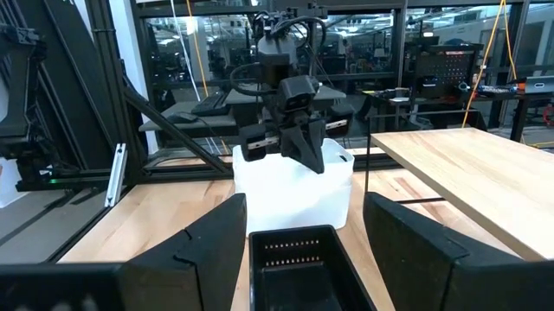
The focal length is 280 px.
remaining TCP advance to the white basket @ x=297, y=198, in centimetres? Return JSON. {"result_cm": 30.1}
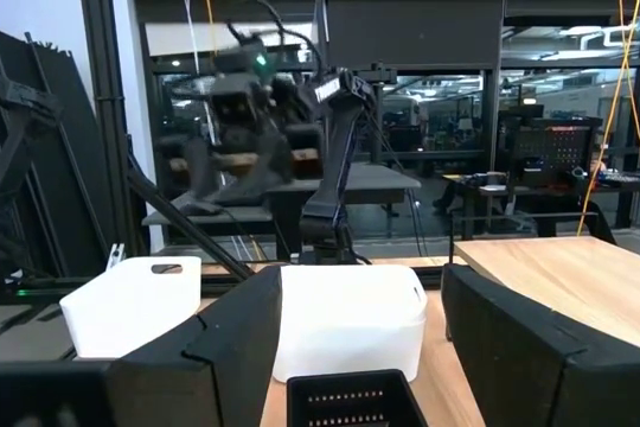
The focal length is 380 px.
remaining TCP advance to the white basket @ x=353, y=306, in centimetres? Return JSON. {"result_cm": 35.8}
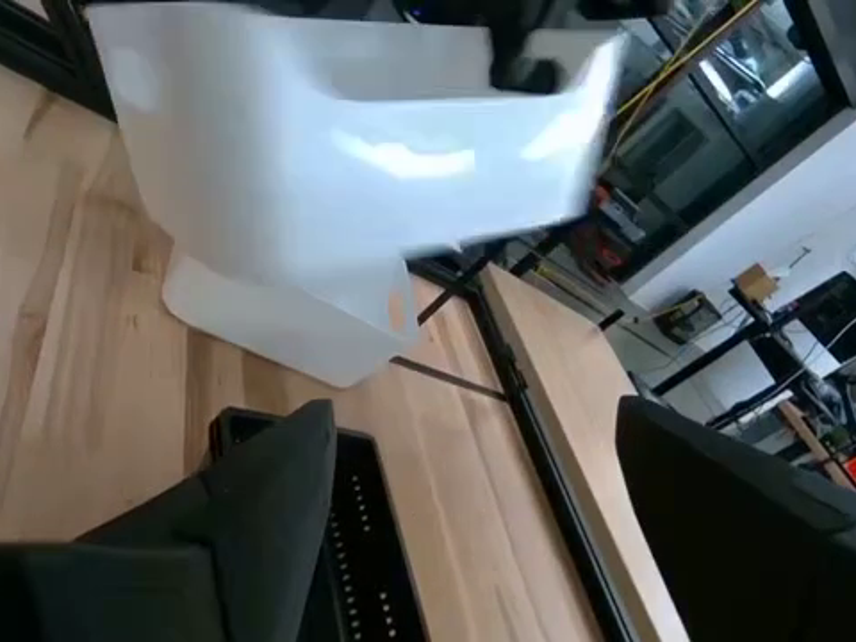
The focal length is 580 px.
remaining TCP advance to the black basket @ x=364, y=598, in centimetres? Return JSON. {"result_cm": 16.6}
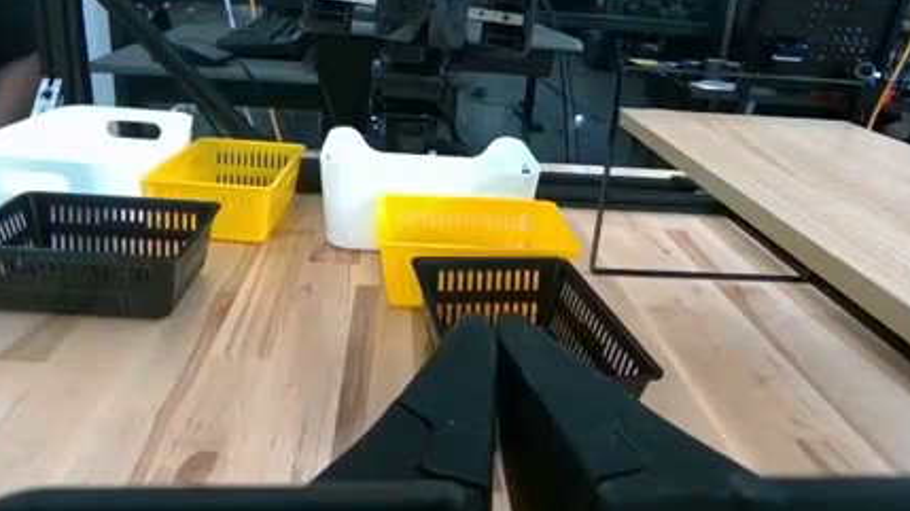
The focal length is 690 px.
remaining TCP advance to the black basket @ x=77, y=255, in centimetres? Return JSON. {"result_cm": 32.2}
